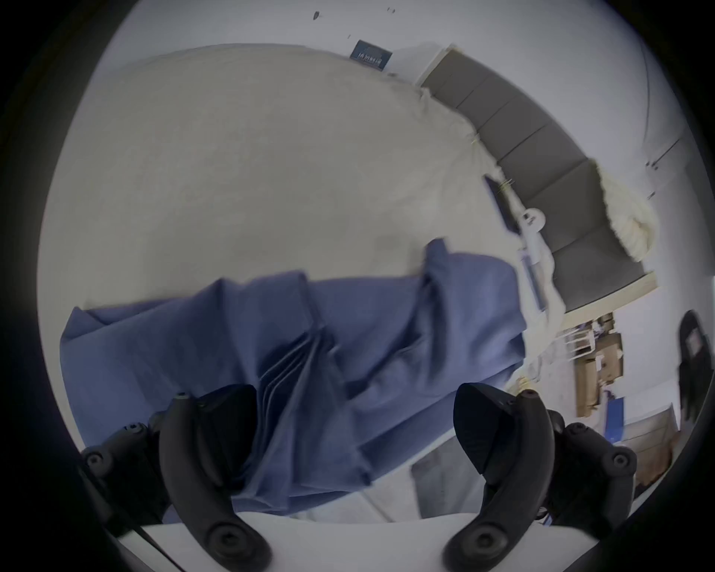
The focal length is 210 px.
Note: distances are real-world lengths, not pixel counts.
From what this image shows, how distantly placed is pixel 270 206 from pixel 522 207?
1.921ft

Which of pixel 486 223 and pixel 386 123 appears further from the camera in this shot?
pixel 486 223

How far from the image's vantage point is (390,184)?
23.5 cm

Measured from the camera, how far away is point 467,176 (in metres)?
0.362

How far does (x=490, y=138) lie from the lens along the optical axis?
0.487m

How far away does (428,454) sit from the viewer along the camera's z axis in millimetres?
156

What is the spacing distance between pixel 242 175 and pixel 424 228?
201 millimetres

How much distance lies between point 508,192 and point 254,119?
596mm

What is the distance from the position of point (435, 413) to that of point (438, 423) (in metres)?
0.011

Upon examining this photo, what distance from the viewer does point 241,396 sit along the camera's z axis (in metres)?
0.075

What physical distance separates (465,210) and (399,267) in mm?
203

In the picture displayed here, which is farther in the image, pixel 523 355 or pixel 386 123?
pixel 386 123

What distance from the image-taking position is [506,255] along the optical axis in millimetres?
335

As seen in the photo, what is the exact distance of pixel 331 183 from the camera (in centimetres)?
19.4

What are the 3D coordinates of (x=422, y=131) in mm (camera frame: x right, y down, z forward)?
(136, -329, 355)

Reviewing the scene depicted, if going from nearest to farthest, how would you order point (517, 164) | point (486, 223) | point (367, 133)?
point (367, 133)
point (486, 223)
point (517, 164)

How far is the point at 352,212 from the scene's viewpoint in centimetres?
19.3

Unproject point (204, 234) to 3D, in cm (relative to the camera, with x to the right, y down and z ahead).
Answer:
(-11.2, -3.8, 12.4)

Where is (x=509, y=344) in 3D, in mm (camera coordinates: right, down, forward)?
(187, 71, 211)

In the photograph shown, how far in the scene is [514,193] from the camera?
18.32 inches

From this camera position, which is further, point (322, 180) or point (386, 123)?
point (386, 123)

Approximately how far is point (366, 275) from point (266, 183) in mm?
122

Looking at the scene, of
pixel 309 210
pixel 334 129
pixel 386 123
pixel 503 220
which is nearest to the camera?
pixel 309 210
